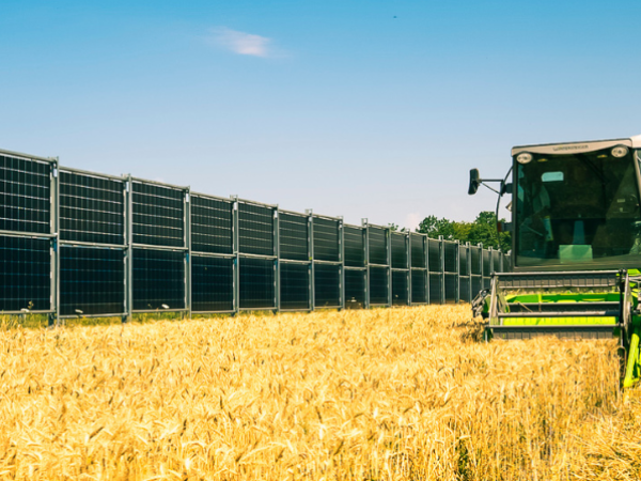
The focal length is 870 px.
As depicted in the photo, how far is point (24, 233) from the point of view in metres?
14.0

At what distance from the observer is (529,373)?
5899mm

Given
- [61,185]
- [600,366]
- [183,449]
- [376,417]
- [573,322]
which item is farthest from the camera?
[61,185]

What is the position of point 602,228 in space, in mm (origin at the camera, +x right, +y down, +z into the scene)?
(3589, -158, 10731)

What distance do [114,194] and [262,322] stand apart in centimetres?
370

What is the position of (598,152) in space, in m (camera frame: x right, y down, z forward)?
(3.40, -1.08, 10.28)

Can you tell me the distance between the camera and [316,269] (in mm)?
23228

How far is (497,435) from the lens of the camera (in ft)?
14.9

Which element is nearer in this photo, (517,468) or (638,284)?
(517,468)

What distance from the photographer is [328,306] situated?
23.8 meters

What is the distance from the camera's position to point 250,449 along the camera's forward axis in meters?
3.57

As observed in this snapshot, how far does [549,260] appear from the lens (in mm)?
10974

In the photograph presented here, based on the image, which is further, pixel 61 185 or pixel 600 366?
pixel 61 185

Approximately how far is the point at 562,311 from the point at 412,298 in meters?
21.8

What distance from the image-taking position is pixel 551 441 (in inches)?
208

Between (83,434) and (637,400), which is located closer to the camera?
(83,434)

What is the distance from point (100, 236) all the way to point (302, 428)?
1224 centimetres

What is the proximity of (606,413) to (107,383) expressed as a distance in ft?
11.9

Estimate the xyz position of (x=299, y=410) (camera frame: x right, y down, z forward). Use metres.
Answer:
(-0.10, 0.85, 4.41)

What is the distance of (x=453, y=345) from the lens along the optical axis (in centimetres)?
835

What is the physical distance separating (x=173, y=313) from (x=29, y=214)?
14.0 feet

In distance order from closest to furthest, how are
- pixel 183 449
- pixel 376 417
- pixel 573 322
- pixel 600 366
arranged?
pixel 183 449 < pixel 376 417 < pixel 600 366 < pixel 573 322

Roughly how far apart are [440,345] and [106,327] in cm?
631
